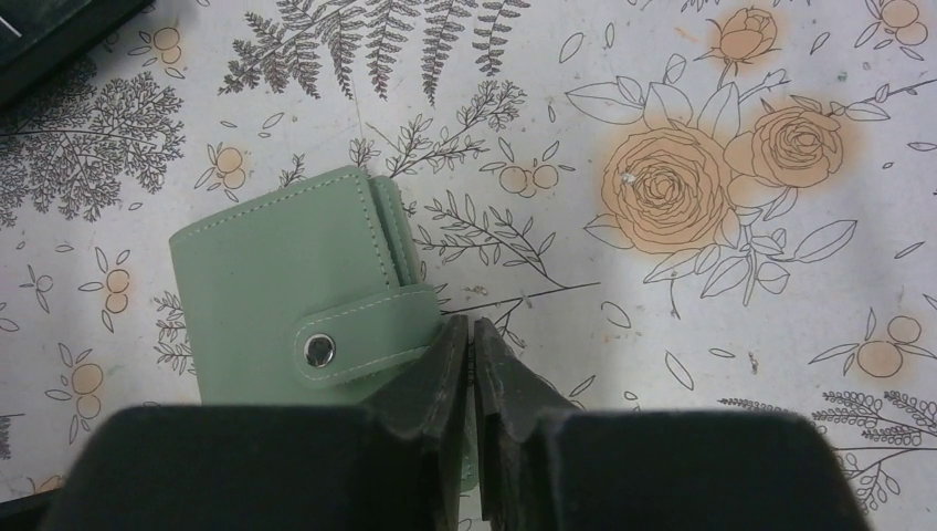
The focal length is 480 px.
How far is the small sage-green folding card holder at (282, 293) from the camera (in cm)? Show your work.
Physical size ≈ 7.6 cm
Edges: (189, 343), (418, 259)
Apparent size = √((418 − 189)² + (343 − 259)²) = 244 px
Distance = focal length × physical size / apparent size = 480 × 7.6 / 244 = 15.0 cm
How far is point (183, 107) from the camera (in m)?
0.180
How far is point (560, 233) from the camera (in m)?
0.153
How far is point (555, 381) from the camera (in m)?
0.148
